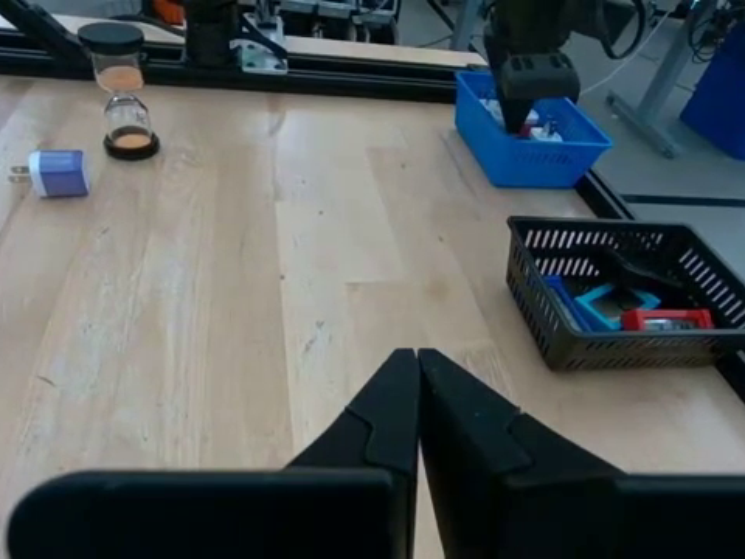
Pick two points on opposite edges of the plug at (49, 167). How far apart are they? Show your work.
Real size: about 3.3 cm
Edge pixels: (49, 151), (49, 196)
Apparent size = 196 - 151 = 45 px
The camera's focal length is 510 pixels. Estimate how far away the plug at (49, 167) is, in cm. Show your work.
Distance from the camera = focal length * real size / apparent size = 510 * 3.3 / 45 = 37.4 cm
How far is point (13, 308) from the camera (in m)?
0.30
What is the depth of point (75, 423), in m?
0.26
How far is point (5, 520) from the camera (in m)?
0.22
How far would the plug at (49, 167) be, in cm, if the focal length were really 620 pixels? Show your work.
Distance from the camera = focal length * real size / apparent size = 620 * 3.3 / 45 = 45.5 cm
